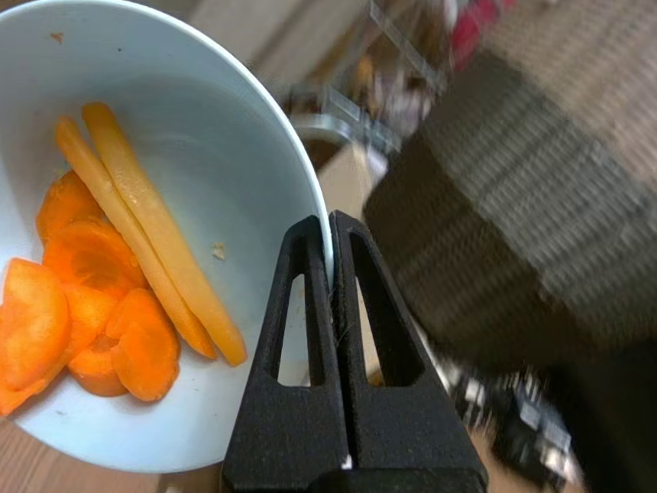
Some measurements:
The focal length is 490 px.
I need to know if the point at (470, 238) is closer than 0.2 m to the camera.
no
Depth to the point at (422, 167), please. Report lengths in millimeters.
591 mm
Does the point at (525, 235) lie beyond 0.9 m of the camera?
no
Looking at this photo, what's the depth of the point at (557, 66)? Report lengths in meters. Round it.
0.48 m
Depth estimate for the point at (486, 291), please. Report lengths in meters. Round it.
0.58 m
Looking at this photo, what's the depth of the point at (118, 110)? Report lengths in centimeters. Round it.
21 cm
